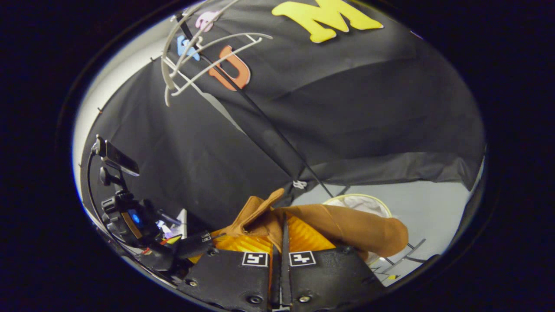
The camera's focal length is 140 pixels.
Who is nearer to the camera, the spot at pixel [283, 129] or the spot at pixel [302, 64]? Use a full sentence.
Of the spot at pixel [283, 129] and the spot at pixel [302, 64], nearest the camera position is the spot at pixel [302, 64].
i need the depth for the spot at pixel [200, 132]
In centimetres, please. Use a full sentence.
Measured from the camera, the spot at pixel [200, 132] is 89.6 cm away.
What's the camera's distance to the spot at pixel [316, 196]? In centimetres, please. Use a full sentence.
Seen from the camera, the spot at pixel [316, 196] lies at a depth of 110.9 cm.
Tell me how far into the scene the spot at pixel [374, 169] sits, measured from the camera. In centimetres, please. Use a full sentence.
In this image, the depth of the spot at pixel [374, 169] is roughly 76.4 cm.
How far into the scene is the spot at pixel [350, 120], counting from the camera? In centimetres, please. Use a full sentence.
Along the camera's viewing axis, the spot at pixel [350, 120] is 57.5 cm out.
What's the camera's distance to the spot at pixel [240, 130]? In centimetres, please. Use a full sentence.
The camera sees the spot at pixel [240, 130] at a depth of 101.8 cm.
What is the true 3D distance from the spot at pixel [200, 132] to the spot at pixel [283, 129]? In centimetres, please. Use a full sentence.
The spot at pixel [200, 132] and the spot at pixel [283, 129] are 60.6 cm apart.
